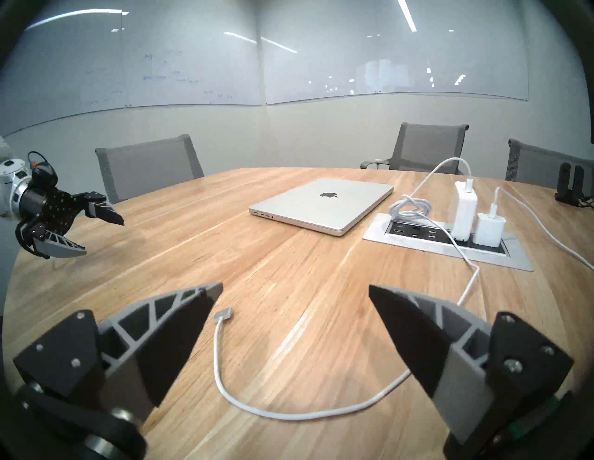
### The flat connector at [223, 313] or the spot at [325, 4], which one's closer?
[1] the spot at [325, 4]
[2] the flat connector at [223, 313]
2

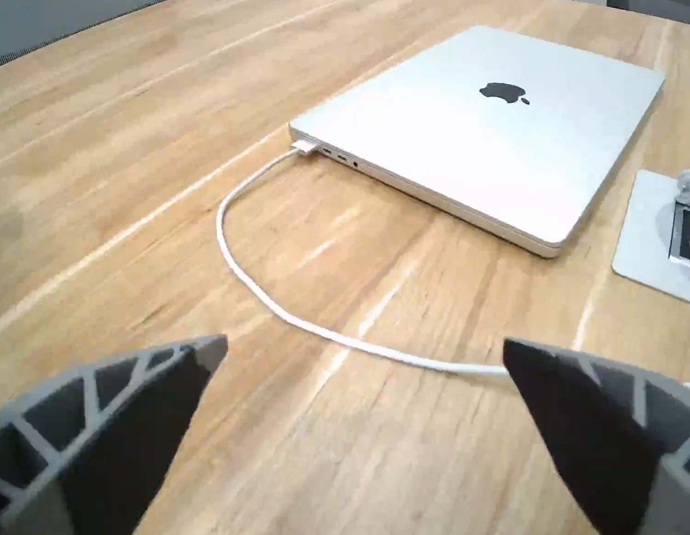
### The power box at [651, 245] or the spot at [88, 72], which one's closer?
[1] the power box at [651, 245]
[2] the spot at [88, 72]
1

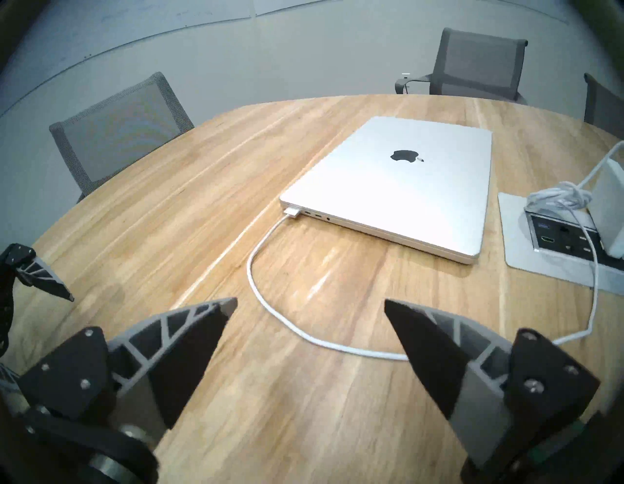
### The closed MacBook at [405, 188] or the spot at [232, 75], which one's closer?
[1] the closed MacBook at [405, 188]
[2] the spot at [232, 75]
1

